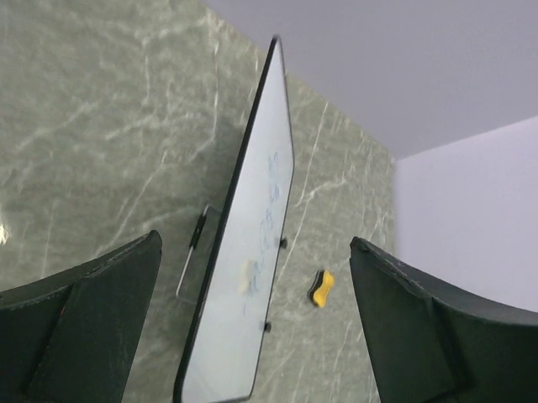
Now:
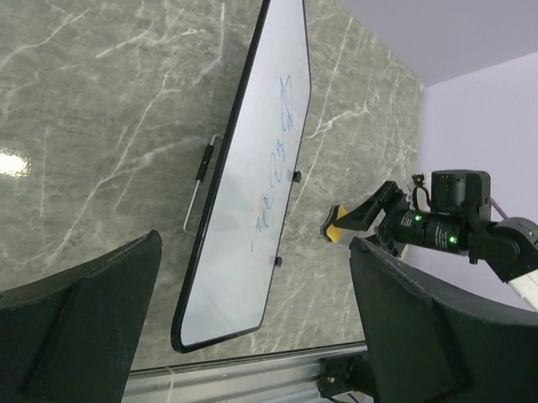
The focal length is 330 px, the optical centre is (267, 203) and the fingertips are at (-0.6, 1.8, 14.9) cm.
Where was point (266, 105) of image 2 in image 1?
[257, 179]
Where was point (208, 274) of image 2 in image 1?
[206, 335]
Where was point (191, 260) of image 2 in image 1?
[193, 321]
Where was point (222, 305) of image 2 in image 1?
[215, 371]
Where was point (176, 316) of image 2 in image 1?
[177, 379]
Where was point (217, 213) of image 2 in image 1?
[216, 275]
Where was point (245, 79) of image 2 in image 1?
[243, 150]
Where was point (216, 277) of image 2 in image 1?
[213, 339]
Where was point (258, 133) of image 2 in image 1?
[251, 204]
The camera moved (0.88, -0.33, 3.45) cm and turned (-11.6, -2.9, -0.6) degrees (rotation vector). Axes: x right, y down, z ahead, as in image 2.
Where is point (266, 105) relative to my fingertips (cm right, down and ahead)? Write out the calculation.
Same point in image 1: (257, 179)
Lens distortion: small
Without the rotation = (257, 179) rotated by (11.6, 2.9, 0.6) degrees = (274, 110)
Parallax in x = 274 - 266 = 8 px, too small to triangulate
Estimated depth ≈ 33.6 cm
Right of the camera = (x - centre x) · depth / focal length = (266 - 267) · 33.6 / 330 = -0.1 cm
Down from the camera = (y - centre y) · depth / focal length = (105 - 203) · 33.6 / 330 = -10.0 cm
From the fingertips = (right, down, depth) - fingertips = (-0.1, -10.0, 33.6) - (-0.6, 1.8, 14.9) = (0.5, -11.8, 18.7) cm
Would the fingertips close on that exact spot? no
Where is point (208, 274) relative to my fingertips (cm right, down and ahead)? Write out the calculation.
Same point in image 1: (206, 335)
Lens distortion: small
Without the rotation = (206, 335) rotated by (11.6, 2.9, 0.6) degrees = (225, 261)
Parallax in x = 225 - 208 = 17 px
Pixels from centre = 225 - 267 = -42 px
Depth = (focal length · move right - pixels from centre · move ahead) / parallax = (330 · 0.88 - (-42) · 3.45) / 17 = (290.4 - (-144.9)) / 17 = 435.3 / 17 = 25.6 cm
Right of the camera = (x - centre x) · depth / focal length = (208 - 267) · 25.6 / 330 = -4.6 cm
Down from the camera = (y - centre y) · depth / focal length = (274 - 203) · 25.6 / 330 = 5.5 cm
From the fingertips = (right, down, depth) - fingertips = (-4.6, 5.5, 25.6) - (-0.6, 1.8, 14.9) = (-4.0, 3.7, 10.7) cm
Would the fingertips close on that exact spot? no
